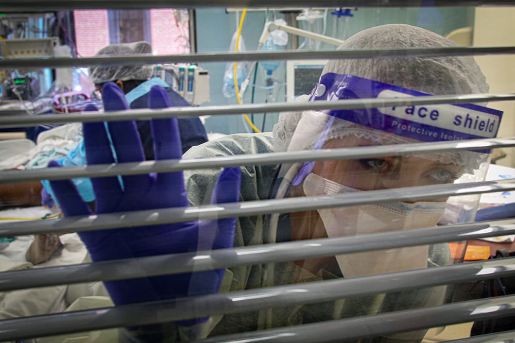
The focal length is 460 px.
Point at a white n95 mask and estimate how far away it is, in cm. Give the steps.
Location: (373, 225)
Endpoints: (304, 191), (427, 249)
Size in pixels = √((427 − 304)² + (249 − 191)²) = 136 px
True size ≈ 15.3 cm
Depth = focal length × true size ÷ size in pixels = 460 × 15.3 ÷ 136 = 51.8 cm
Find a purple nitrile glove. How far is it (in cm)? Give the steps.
Location: (148, 200)
Endpoints: (102, 88), (193, 323)
Size in pixels = √((193 − 102)² + (323 − 88)²) = 252 px
True size ≈ 20.7 cm
Depth = focal length × true size ÷ size in pixels = 460 × 20.7 ÷ 252 = 37.8 cm
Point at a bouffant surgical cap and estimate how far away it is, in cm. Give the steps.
Location: (398, 69)
Endpoints: (279, 115), (473, 58)
Size in pixels = √((473 − 279)² + (115 − 58)²) = 202 px
True size ≈ 21.7 cm
Depth = focal length × true size ÷ size in pixels = 460 × 21.7 ÷ 202 = 49.4 cm
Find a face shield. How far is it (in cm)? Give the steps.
Location: (386, 175)
Endpoints: (382, 83), (392, 309)
Size in pixels = √((392 − 382)² + (309 − 83)²) = 226 px
True size ≈ 24.1 cm
Depth = focal length × true size ÷ size in pixels = 460 × 24.1 ÷ 226 = 49.1 cm
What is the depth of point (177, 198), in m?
0.384
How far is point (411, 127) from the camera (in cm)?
42.4
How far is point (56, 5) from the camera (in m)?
0.345
